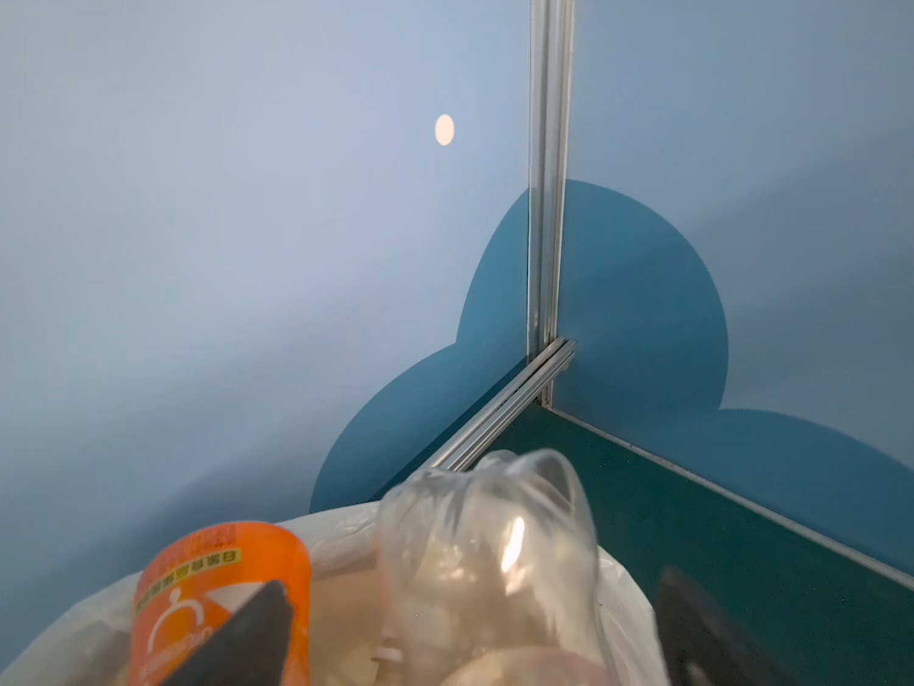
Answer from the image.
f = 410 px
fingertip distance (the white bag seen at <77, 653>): 7in
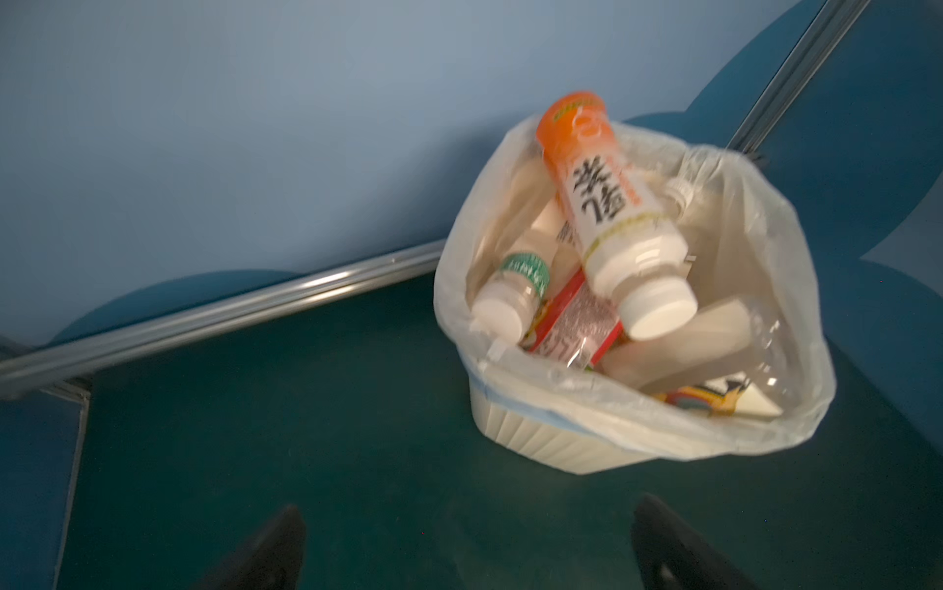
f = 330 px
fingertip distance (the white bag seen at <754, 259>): 11in
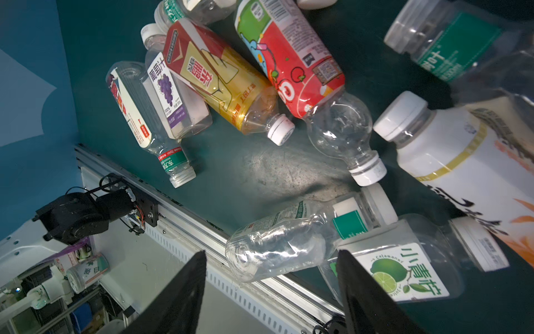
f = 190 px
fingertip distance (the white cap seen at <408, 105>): 6in
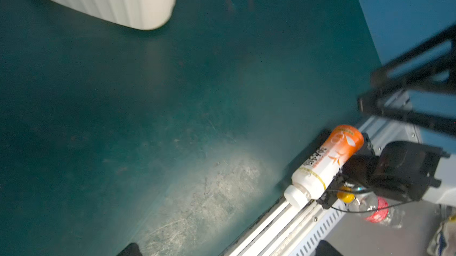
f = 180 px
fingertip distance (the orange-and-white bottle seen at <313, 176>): 11in
